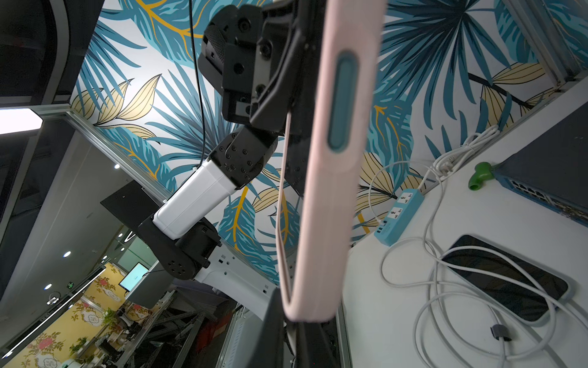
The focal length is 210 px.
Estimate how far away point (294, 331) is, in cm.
7.4
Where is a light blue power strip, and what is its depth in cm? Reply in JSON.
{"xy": [395, 223], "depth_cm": 53.4}
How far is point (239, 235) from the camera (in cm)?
77.3
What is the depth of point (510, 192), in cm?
39.5
